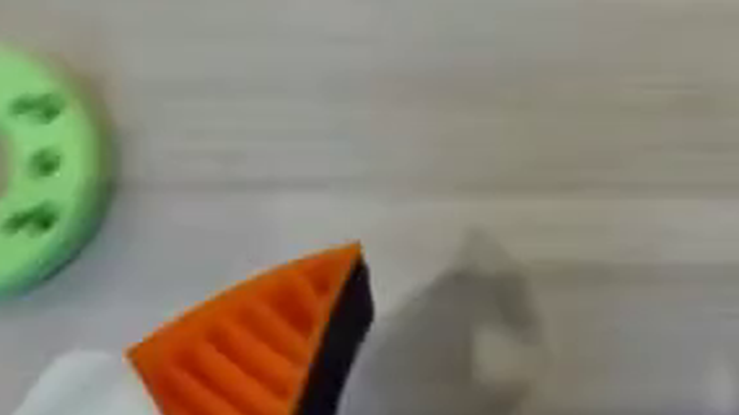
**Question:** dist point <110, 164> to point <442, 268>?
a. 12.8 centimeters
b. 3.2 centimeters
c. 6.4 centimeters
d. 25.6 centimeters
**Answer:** a.

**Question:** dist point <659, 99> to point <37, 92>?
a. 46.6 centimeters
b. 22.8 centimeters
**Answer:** b.

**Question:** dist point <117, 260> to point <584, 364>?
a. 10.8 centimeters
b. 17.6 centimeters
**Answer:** b.

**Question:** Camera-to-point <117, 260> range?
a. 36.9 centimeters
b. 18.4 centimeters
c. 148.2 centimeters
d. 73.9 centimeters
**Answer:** a.

